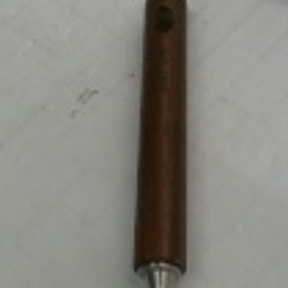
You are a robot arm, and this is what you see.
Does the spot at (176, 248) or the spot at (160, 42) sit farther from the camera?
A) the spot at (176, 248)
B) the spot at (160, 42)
B
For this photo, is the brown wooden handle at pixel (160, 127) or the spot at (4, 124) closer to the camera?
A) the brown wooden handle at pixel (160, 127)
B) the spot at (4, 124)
A
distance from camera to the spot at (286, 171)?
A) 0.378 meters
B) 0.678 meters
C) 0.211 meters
C
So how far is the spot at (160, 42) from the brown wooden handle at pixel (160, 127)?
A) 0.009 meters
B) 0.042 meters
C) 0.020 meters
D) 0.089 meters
B
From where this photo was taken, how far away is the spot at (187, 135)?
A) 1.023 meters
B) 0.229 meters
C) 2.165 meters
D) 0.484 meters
B
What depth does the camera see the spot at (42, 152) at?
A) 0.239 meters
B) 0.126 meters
A
